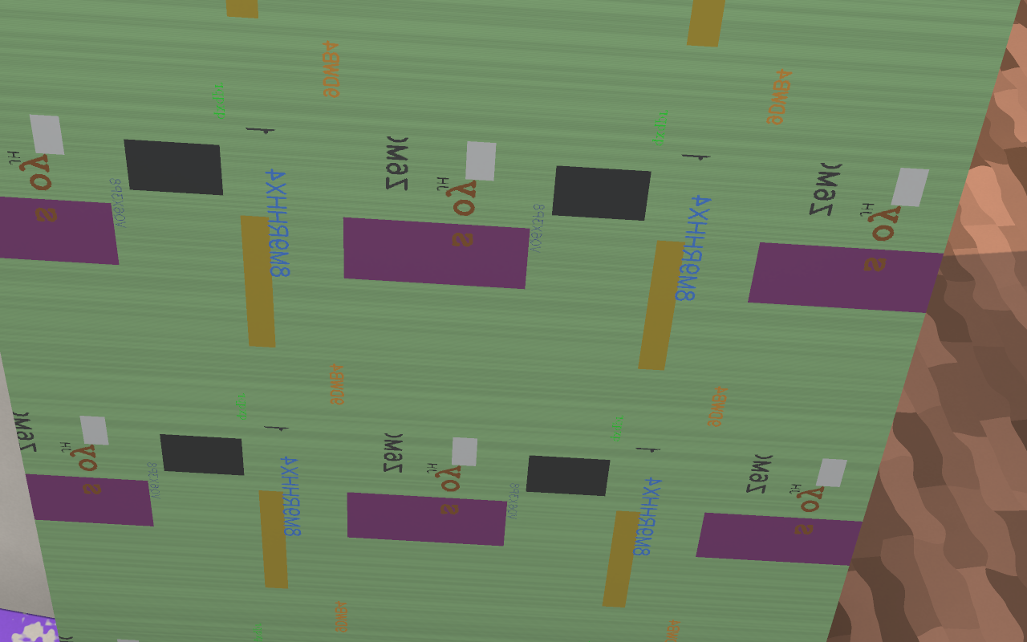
The picture puts the surface at [899, 414] at a depth of 0.57 metres.
The distance between the camera and the surface at [172, 593] comes out to 0.44 metres.
The front-to-back separation from the surface at [820, 164] back to the surface at [513, 527] is 0.08 metres.
The actual distance between the surface at [820, 164] and the surface at [720, 518] is close to 0.11 metres.
The distance separating the surface at [513, 527] and the surface at [63, 422] is roughly 0.11 metres.
Out of the surface at [63, 422] and the surface at [886, 1], the one further from the camera is the surface at [63, 422].
From the viewpoint of this photo, the surface at [720, 518] is 0.42 metres away.
Straight-line distance, the surface at [899, 414] to the surface at [172, 593]: 0.25 metres.
